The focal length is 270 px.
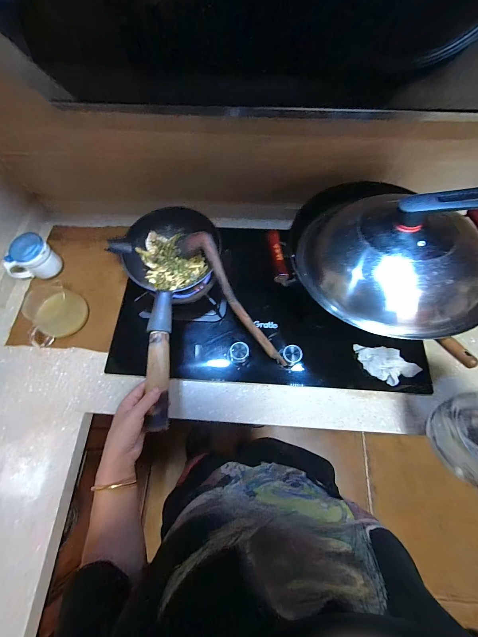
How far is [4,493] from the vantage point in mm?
558

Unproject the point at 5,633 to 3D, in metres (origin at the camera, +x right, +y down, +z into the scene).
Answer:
(-0.405, 0.546, 0.466)

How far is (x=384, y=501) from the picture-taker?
4.377 ft

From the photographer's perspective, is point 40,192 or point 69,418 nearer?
point 69,418

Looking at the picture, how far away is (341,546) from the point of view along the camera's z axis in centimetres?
24.9

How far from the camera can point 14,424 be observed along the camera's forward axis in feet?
2.005

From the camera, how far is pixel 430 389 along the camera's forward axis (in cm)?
61.3

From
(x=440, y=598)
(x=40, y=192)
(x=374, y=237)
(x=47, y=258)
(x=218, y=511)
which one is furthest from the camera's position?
(x=440, y=598)

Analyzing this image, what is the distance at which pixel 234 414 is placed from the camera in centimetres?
61.0

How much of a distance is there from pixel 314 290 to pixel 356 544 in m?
0.378

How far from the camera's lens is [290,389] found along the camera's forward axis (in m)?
0.623

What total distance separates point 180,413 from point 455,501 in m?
1.267

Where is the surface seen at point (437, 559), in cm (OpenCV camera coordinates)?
(83.3, 101.2, 113.0)

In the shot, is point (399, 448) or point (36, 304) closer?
point (36, 304)

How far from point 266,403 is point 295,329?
0.211 meters

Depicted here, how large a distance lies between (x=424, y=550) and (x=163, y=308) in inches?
60.77

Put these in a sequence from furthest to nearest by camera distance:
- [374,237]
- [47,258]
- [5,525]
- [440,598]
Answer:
[440,598] > [47,258] > [5,525] > [374,237]

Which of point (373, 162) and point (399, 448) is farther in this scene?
point (399, 448)

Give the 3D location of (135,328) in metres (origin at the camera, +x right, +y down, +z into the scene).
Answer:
(-0.263, 0.026, 0.683)

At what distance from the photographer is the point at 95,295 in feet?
2.448

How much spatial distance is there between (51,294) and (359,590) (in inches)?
30.33

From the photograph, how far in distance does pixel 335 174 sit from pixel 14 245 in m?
0.889

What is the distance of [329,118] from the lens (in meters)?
0.722
